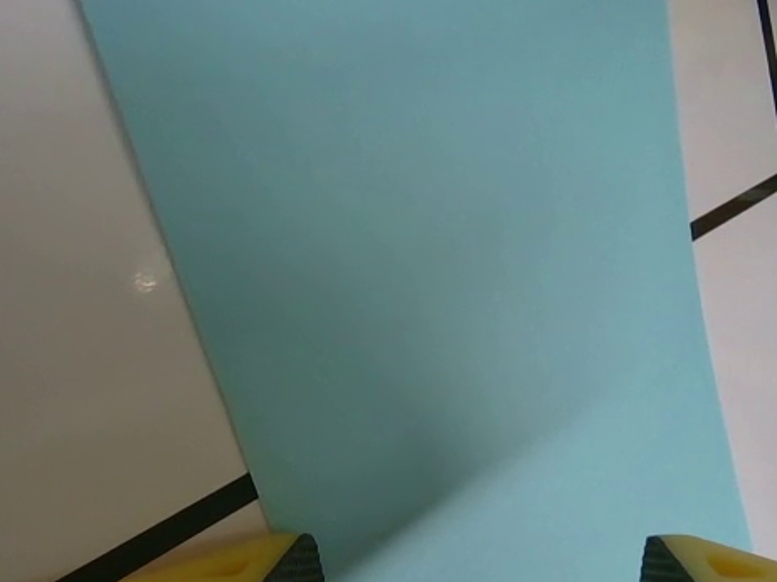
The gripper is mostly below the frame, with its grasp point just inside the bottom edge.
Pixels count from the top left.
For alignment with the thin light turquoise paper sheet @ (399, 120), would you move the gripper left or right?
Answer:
left
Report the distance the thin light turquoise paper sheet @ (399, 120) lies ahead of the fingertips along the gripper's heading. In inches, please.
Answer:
about 1.2in
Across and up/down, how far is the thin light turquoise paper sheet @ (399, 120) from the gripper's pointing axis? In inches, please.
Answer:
left 0.5in / up 2.2in
